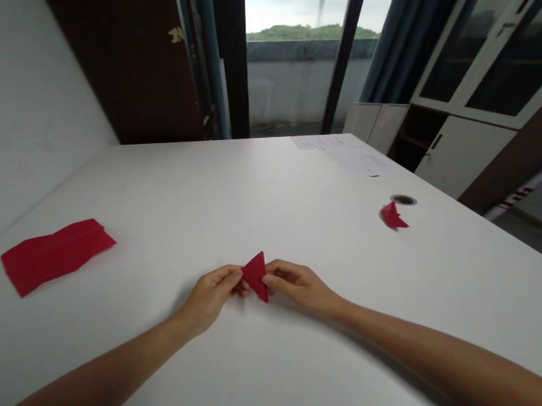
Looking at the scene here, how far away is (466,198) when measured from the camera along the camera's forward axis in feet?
5.077

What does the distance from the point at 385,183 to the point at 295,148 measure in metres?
0.432

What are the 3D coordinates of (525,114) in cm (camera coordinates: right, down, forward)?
(120.5, -56.5, 121.0)

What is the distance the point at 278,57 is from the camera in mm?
1876

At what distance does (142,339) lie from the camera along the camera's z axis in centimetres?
29.5

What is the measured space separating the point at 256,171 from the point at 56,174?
674 mm

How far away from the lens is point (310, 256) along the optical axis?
0.564 metres

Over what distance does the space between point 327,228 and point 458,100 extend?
157.7 cm

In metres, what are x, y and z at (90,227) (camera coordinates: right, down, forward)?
(-0.444, 0.078, 0.545)

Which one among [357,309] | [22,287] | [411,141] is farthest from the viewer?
[411,141]

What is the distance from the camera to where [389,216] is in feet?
1.987

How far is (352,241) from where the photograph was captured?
58.0 cm

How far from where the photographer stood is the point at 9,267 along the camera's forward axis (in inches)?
17.64

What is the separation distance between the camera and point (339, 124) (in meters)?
2.240

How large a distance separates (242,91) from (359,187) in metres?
1.646

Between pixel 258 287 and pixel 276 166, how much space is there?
0.658m

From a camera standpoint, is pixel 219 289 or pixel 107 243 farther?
pixel 107 243

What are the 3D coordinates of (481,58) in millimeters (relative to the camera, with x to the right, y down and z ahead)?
(1107, -1013, 1319)

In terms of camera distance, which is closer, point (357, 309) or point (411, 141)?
point (357, 309)

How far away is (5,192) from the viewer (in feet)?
1.911

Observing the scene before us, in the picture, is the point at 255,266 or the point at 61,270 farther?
the point at 61,270

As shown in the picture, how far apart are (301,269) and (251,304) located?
12.9 cm

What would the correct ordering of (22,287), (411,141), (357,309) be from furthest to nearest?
1. (411,141)
2. (22,287)
3. (357,309)
